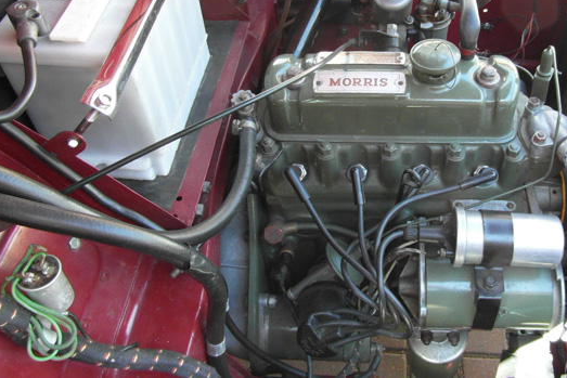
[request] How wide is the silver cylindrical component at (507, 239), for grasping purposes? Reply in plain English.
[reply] Looks like 62 millimetres.
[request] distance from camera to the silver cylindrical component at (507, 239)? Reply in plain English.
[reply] Roughly 855 millimetres.
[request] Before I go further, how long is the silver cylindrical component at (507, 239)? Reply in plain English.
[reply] 127 millimetres or so.
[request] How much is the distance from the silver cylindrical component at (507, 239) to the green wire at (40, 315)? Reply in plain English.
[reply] ~508 millimetres
